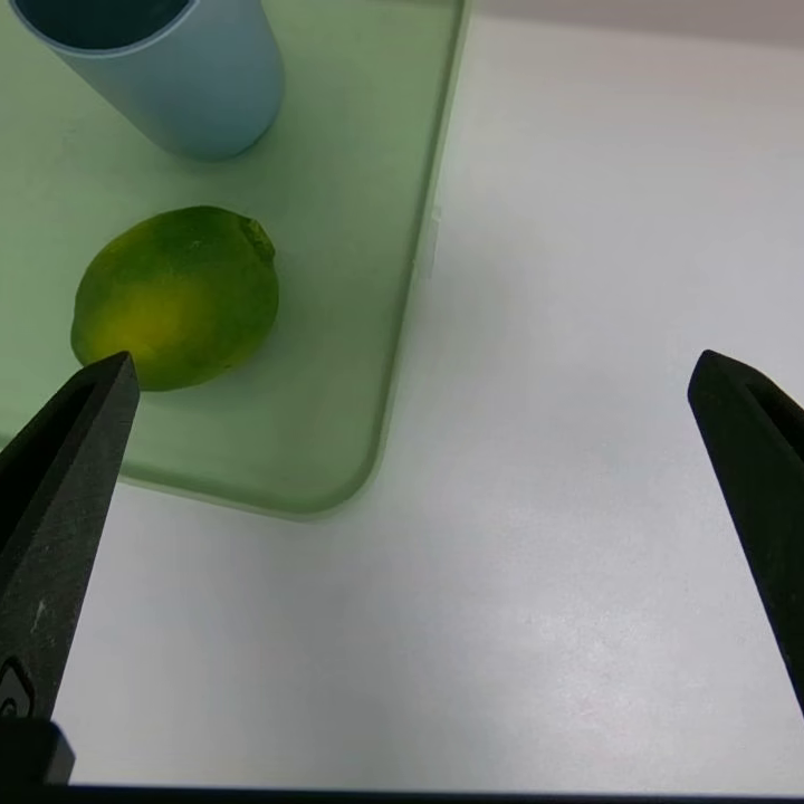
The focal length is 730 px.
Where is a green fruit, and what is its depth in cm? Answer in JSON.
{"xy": [176, 297], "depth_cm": 25.9}
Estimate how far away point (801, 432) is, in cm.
9.5
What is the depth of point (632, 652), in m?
0.291
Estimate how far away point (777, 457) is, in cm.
9.2
